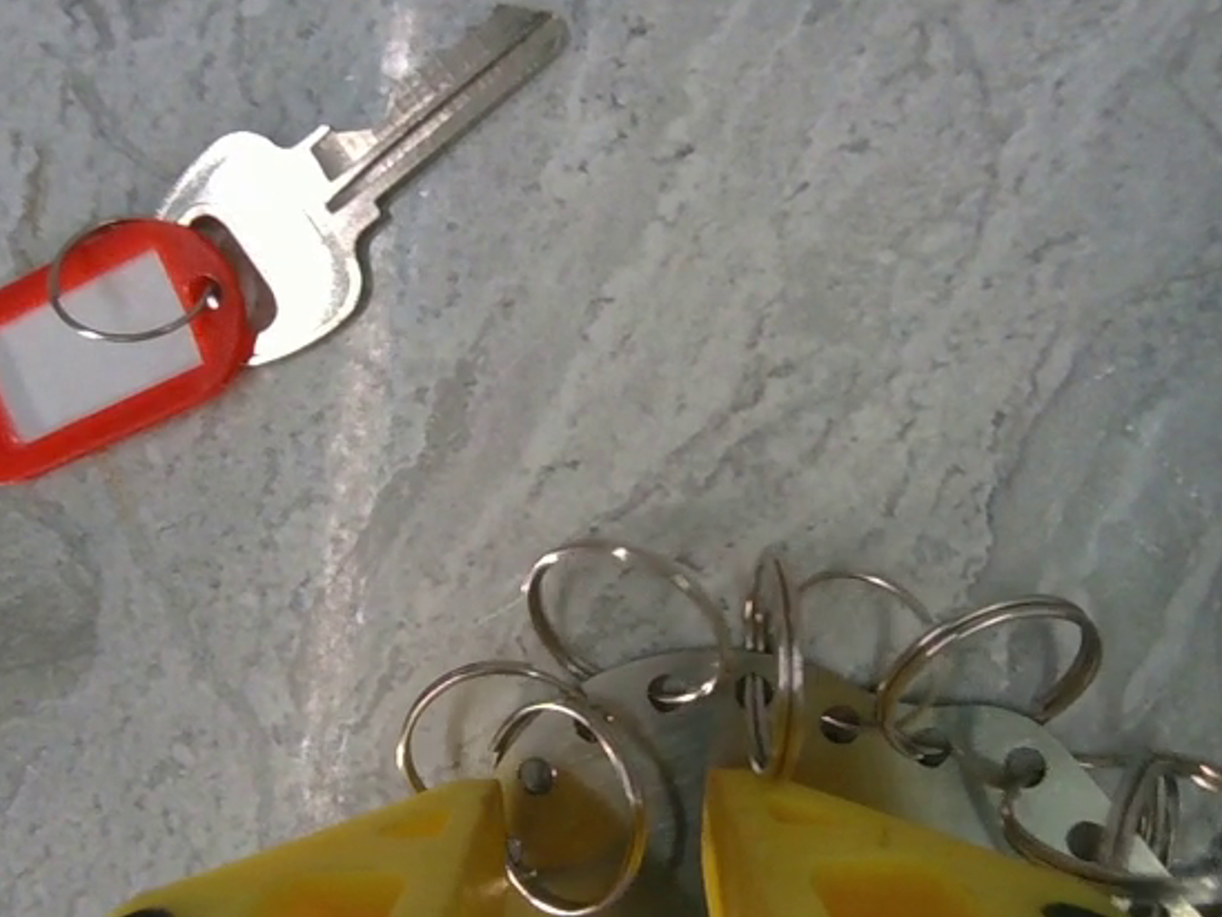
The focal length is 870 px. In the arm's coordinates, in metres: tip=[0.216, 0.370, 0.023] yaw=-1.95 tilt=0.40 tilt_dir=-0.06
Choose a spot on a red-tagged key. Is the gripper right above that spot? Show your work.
Red-tagged key: at (23, 383)
Where the gripper would land: (615, 786)
Gap right in the image ≈ -0.072 m
Gap up in the image ≈ 0.049 m
Image right, in the arm's axes = (cos(yaw), sin(yaw)) = (cos(-1.95), sin(-1.95)) = (-0.370, -0.929)
Image up, in the arm's axes = (-sin(yaw), cos(yaw)) = (0.929, -0.370)
Move = gap right × image right + gap up × image up = -0.072 × (-0.370, -0.929) + 0.049 × (0.929, -0.370) = (0.072, 0.049) m
New position = tip + move = (0.216, 0.370) + (0.072, 0.049) = (0.288, 0.419) m
Distance to move = √(0.072² + 0.049²) = 0.087 m
Lined up (within 0.02 m)? 0.087 ≥ 0.02, so no
